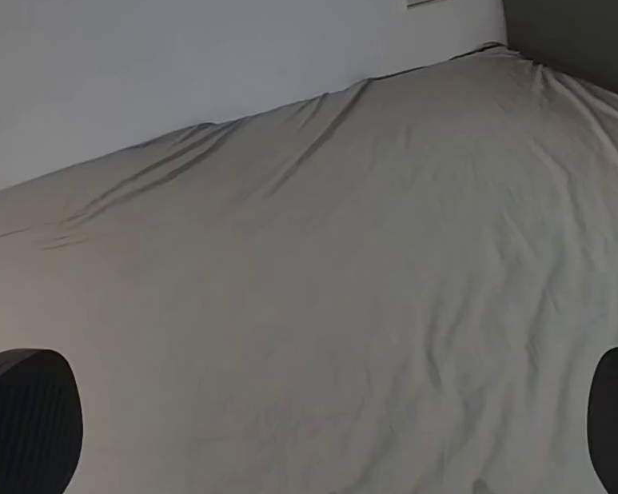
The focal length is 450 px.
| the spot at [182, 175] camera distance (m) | 1.13 |
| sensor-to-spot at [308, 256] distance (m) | 0.78 |
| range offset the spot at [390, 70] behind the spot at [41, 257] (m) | 0.39 |
